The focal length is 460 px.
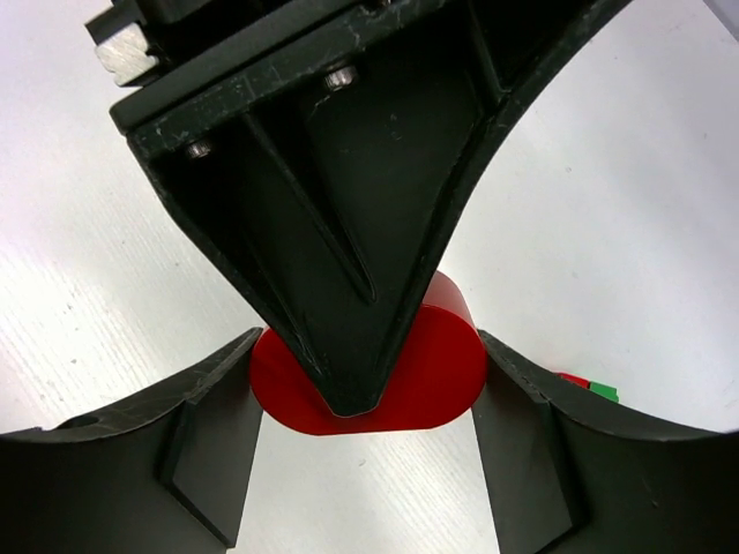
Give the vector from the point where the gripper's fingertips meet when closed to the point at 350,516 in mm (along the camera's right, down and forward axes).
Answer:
(-10, 135, 142)

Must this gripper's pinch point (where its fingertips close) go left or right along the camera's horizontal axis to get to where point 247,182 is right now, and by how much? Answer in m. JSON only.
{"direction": "left", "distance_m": 0.023}

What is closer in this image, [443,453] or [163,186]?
[163,186]

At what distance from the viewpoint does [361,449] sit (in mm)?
299

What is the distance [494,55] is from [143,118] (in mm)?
56

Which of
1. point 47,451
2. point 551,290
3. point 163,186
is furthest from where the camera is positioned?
point 551,290

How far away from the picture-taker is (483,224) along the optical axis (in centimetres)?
33.8

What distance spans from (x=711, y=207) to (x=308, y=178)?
401 millimetres

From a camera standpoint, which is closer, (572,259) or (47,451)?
(47,451)

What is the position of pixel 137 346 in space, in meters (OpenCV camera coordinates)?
(-0.149, 0.047, 0.296)

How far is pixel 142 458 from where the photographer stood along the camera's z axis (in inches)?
2.71

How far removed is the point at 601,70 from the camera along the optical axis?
0.374 meters

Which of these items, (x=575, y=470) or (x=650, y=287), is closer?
(x=575, y=470)

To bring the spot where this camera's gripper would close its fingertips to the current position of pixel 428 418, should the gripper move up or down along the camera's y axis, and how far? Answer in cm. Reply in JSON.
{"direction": "down", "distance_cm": 1.8}

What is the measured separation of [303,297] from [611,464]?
0.213 ft

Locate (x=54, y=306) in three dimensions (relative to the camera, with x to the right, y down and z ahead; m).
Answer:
(-0.204, 0.021, 0.296)

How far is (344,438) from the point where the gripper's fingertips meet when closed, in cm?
17.4

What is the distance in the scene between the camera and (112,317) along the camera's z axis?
0.298m

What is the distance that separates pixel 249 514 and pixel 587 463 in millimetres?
274

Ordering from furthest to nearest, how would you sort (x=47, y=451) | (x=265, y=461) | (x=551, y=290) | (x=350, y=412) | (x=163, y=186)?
(x=551, y=290) > (x=265, y=461) > (x=350, y=412) > (x=163, y=186) > (x=47, y=451)

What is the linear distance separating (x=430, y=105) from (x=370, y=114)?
0.035 ft

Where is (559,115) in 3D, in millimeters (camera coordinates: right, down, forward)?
(155, -127, 362)

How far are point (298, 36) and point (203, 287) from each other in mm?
265

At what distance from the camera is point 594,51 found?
37.7 centimetres

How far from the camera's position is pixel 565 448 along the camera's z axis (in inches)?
2.78

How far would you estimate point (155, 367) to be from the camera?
0.968ft

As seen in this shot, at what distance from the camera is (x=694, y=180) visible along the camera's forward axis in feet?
1.193
